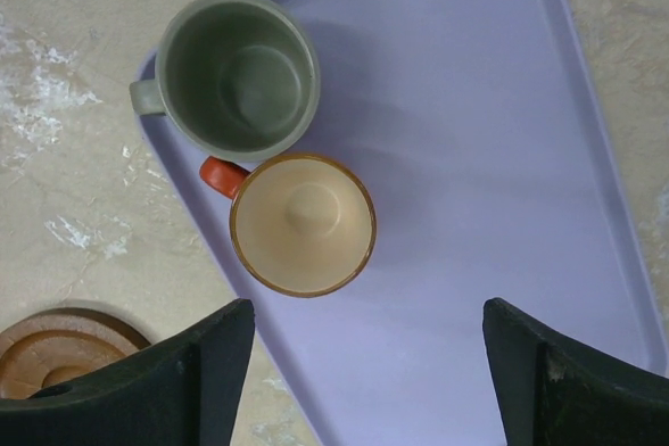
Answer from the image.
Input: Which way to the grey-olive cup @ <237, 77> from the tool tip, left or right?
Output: left
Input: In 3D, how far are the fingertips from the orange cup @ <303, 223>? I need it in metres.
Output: About 0.107 metres from the orange cup @ <303, 223>.
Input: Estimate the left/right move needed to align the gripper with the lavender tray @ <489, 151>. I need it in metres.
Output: Probably 0.066 metres to the right.
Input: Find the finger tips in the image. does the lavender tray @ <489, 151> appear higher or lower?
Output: The lavender tray @ <489, 151> is higher in the image.
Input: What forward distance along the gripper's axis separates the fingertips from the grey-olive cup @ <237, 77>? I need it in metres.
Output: Approx. 0.129 metres.
